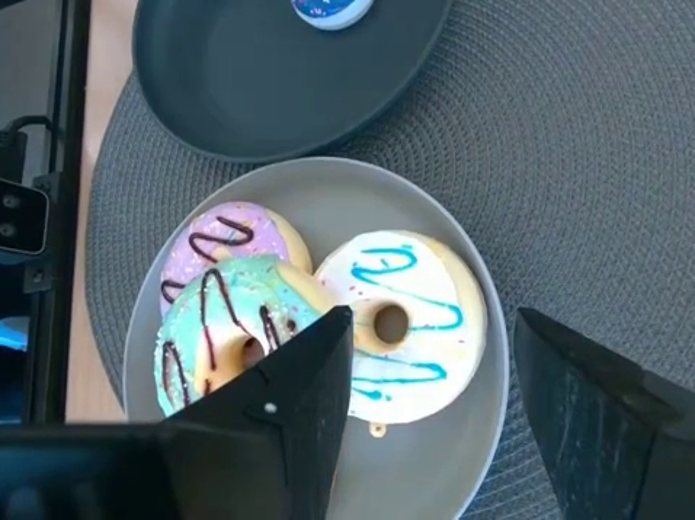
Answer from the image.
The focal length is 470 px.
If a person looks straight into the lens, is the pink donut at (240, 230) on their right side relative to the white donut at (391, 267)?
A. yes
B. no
A

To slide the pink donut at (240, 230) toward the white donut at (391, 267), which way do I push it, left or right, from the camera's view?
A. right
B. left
A

